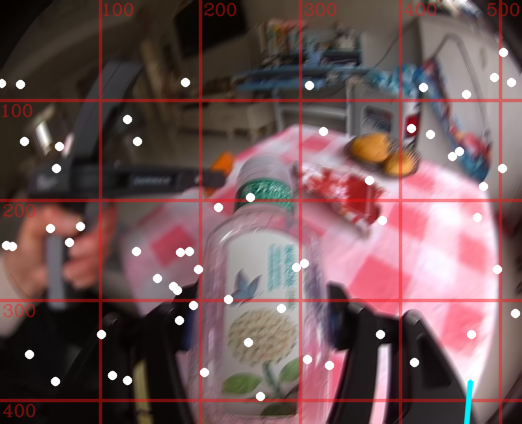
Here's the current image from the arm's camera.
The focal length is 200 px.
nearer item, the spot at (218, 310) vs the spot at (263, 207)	The spot at (218, 310)
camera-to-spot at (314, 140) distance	40.1 cm
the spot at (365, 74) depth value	85.4 cm
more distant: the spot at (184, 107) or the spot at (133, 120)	The spot at (133, 120)
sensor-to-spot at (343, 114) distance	107.7 cm
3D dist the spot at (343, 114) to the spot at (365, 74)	32.9 cm
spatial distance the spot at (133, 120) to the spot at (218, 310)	530.1 cm
